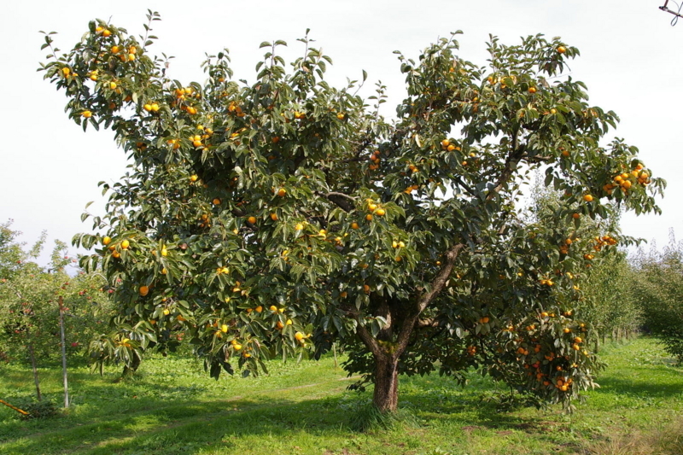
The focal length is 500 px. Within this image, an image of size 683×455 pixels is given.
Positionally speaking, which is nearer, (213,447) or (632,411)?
(213,447)

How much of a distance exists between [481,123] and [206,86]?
11.3 feet

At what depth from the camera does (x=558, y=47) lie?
6332 millimetres

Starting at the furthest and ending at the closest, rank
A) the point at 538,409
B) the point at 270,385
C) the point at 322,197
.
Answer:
1. the point at 270,385
2. the point at 538,409
3. the point at 322,197

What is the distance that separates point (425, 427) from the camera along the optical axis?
24.3 ft

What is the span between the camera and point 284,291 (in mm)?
4809

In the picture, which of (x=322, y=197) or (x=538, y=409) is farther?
(x=538, y=409)

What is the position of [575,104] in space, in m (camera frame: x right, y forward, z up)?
(2.66, 5.70, 1.40)

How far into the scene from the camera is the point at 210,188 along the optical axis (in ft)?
18.2

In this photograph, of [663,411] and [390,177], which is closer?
[390,177]

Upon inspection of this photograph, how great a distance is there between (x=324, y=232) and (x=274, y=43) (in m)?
2.08

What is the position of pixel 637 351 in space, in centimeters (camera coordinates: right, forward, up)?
(1288, 2175, -539)

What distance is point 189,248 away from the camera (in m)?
4.89

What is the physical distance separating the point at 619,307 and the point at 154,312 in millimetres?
18286

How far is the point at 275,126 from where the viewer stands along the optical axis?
546 centimetres

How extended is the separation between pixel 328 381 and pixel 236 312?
1079cm

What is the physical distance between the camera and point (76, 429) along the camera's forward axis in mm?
8641

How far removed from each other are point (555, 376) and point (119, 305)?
19.1ft

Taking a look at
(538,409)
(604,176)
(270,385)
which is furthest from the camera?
(270,385)

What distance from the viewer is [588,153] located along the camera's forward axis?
216 inches

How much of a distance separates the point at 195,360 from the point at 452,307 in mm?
8892

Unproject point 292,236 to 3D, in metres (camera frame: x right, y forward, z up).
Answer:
(-0.48, 4.92, -0.08)

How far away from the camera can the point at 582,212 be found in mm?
5391
